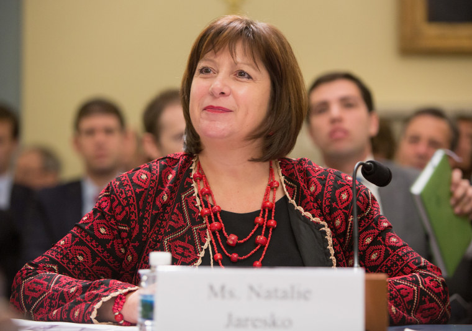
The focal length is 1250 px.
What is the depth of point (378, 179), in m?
3.119
